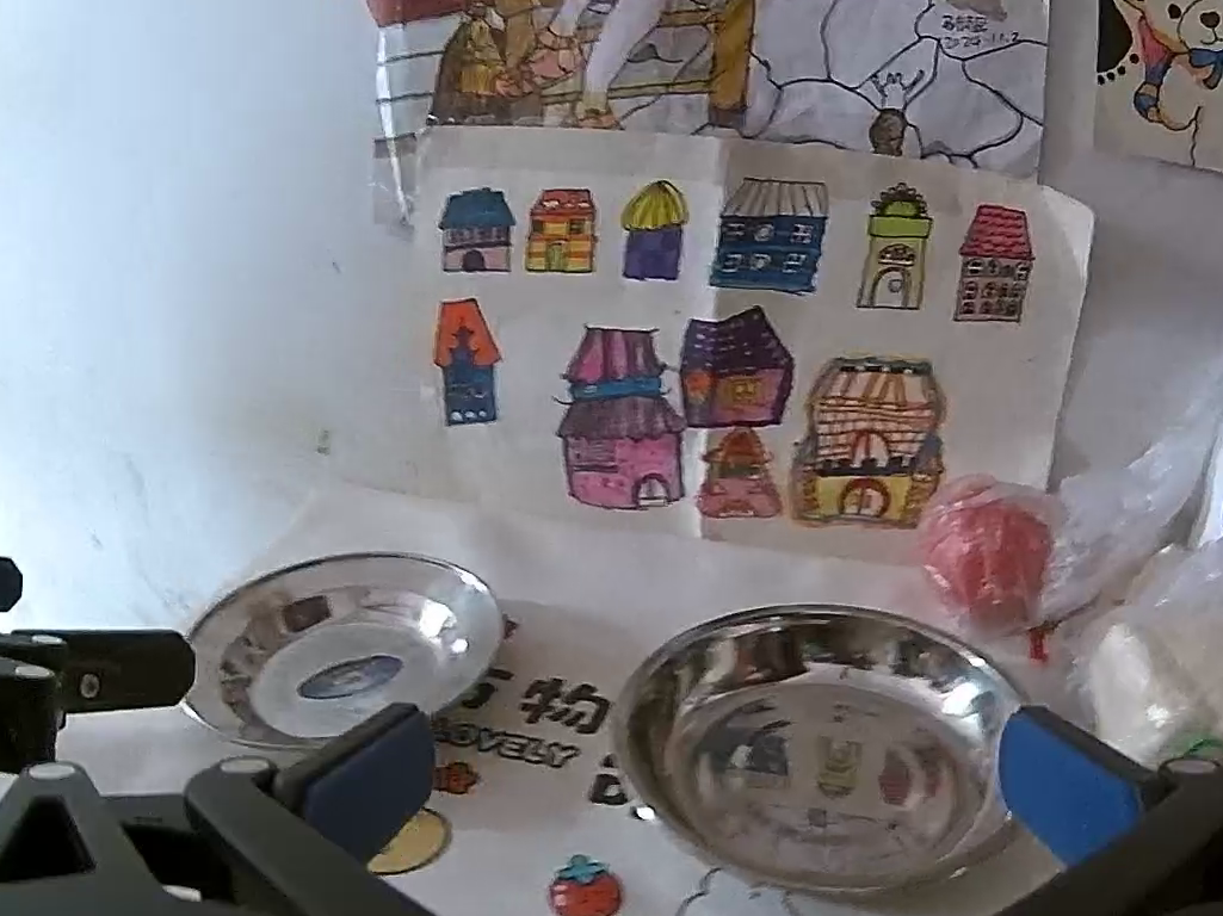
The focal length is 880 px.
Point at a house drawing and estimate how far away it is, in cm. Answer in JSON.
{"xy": [768, 222], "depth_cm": 45.3}
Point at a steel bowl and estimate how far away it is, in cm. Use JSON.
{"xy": [822, 750], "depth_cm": 35.2}
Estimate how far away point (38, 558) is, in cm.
72.1
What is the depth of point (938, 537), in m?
0.43
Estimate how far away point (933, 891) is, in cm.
29.0
